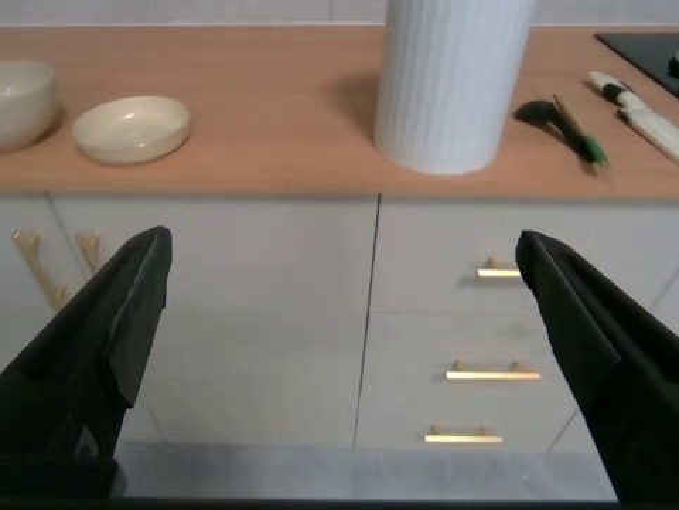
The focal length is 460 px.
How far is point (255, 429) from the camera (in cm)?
91.8
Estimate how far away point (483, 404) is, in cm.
80.9
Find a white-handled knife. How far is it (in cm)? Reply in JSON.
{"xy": [652, 121], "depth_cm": 55.7}
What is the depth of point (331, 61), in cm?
74.0
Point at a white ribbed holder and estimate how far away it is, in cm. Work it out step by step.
Pixel: (453, 78)
Opposite edges: (381, 77), (513, 90)
Span in the image = √((513 − 381)² + (90 − 77)²) = 133 px
Real span ≈ 12.8 cm
Depth = focal length × real span / span in the image = 460 × 12.8 / 133 = 44.3 cm
